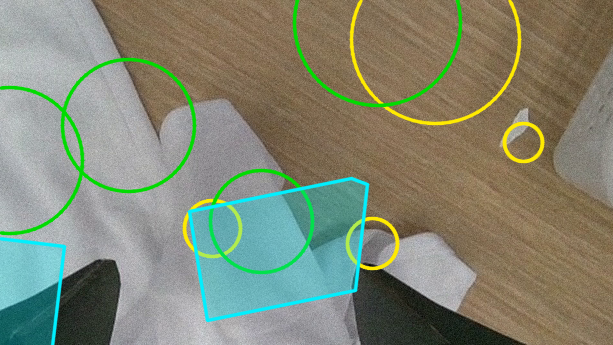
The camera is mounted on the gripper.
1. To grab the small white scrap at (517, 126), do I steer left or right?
right
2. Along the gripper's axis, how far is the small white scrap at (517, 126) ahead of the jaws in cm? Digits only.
16.4
